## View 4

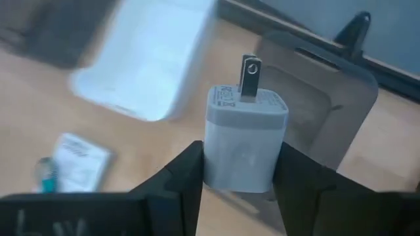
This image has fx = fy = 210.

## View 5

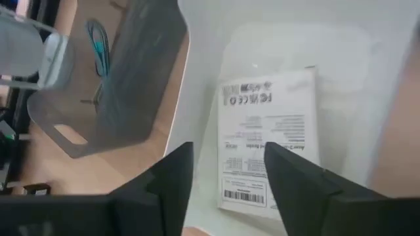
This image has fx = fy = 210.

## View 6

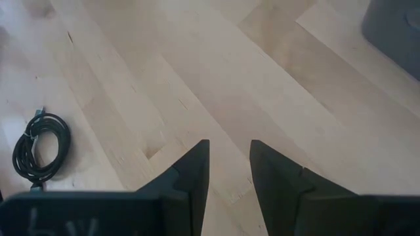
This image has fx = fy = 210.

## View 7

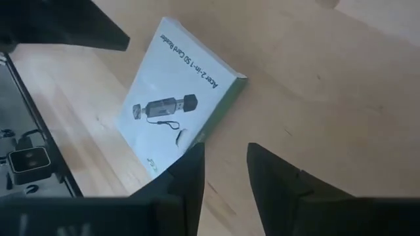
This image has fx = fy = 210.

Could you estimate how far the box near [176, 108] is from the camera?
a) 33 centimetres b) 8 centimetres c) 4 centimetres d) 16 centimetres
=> d) 16 centimetres
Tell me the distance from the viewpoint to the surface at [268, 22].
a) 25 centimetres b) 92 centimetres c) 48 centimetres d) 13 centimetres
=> d) 13 centimetres
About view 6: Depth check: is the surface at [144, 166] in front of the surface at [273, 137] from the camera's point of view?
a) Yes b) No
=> b) No
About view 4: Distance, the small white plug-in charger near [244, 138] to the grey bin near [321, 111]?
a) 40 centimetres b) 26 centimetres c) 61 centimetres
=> b) 26 centimetres
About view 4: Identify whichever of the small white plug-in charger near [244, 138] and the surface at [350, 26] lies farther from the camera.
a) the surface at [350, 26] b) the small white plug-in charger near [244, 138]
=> a) the surface at [350, 26]
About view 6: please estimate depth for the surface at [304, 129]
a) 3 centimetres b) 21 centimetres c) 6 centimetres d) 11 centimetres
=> b) 21 centimetres
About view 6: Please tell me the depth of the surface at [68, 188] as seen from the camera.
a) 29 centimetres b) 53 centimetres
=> a) 29 centimetres
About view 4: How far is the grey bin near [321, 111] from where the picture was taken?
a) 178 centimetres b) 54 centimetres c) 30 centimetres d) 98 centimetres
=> c) 30 centimetres
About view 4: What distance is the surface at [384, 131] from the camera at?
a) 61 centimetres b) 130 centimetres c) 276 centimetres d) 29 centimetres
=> d) 29 centimetres
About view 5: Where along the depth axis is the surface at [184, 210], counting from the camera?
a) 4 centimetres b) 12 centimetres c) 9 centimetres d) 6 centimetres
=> c) 9 centimetres
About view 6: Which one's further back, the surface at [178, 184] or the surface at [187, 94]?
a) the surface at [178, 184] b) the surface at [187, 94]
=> b) the surface at [187, 94]
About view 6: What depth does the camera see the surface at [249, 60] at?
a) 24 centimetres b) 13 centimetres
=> a) 24 centimetres
